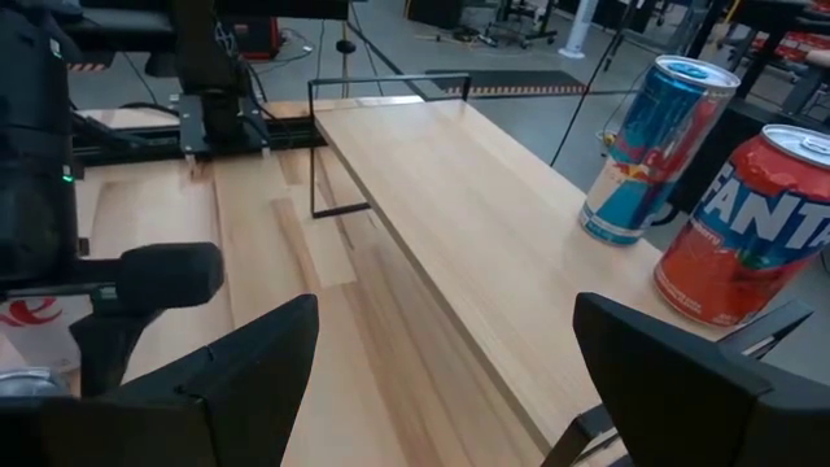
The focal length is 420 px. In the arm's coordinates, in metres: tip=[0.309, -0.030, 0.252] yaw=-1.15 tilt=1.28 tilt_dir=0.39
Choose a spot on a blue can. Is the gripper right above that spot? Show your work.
Blue can: pixel (687, 90)
Spot straight below the gripper: below the image
Gap right in the image ≈ 0.162 m
Gap up in the image ≈ 0.190 m
Image right, in the arm's axes = (cos(yaw), sin(yaw)) = (cos(-1.15), sin(-1.15)) = (0.408, -0.913)
Image up, in the arm's axes = (-sin(yaw), cos(yaw)) = (0.913, 0.408)
Move = gap right · image right + gap up · image up = 0.162 · (0.408, -0.913) + 0.190 · (0.913, 0.408) = (0.240, -0.070) m
New position = tip + move = (0.309, -0.030) + (0.240, -0.070) = (0.549, -0.100) m
Length of the move = √(0.240² + (-0.070)²) = 0.250 m
Lined up (within 0.02 m)? 0.250 ≥ 0.02, so no
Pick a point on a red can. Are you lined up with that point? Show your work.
Red can: pixel (754, 235)
Spot straight below the gripper: below the image
Gap right in the image ≈ 0.191 m
Gap up in the image ≈ 0.115 m
Image right, in the arm's axes = (cos(yaw), sin(yaw)) = (cos(-1.15), sin(-1.15)) = (0.408, -0.913)
Image up, in the arm's axes = (-sin(yaw), cos(yaw)) = (0.913, 0.408)
Move = gap right · image right + gap up · image up = 0.191 · (0.408, -0.913) + 0.115 · (0.913, 0.408) = (0.183, -0.127) m
New position = tip + move = (0.309, -0.030) + (0.183, -0.127) = (0.492, -0.157) m
Length of the move = √(0.183² + (-0.127)²) = 0.223 m
Lined up (within 0.02 m)? 0.223 ≥ 0.02, so no
